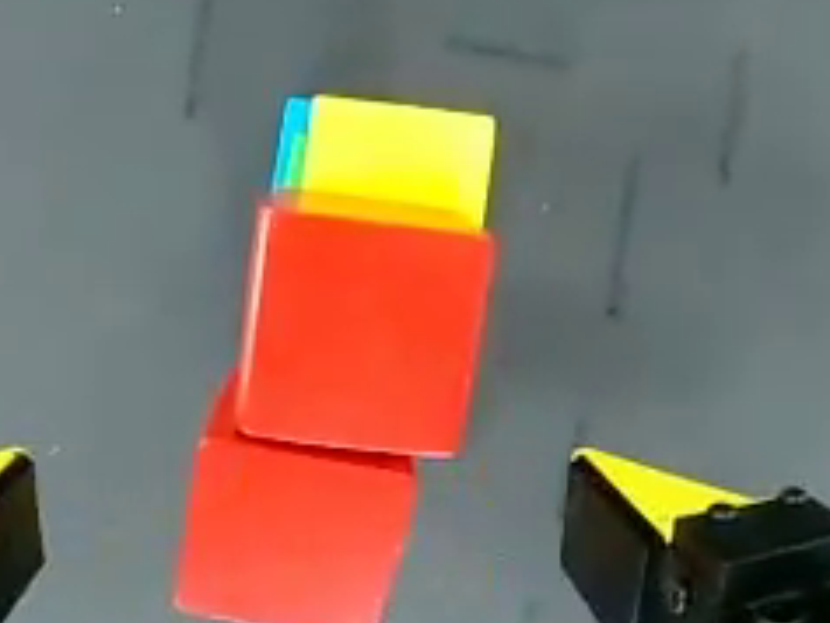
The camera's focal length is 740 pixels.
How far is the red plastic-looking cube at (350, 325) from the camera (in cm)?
9.6
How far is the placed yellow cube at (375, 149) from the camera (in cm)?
11.7
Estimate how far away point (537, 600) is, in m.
0.216
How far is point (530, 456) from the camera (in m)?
0.210
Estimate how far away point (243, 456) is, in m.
0.102
